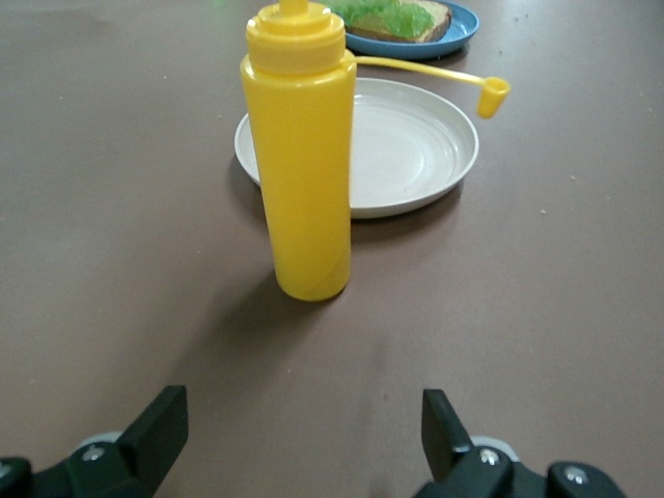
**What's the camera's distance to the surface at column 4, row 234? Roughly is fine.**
~28 cm

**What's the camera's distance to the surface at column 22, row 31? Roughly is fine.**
~55 cm

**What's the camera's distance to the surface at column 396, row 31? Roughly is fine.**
~49 cm

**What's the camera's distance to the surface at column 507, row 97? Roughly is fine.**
~42 cm

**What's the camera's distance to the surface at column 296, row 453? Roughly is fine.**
~18 cm

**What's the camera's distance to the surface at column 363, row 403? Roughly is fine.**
~20 cm

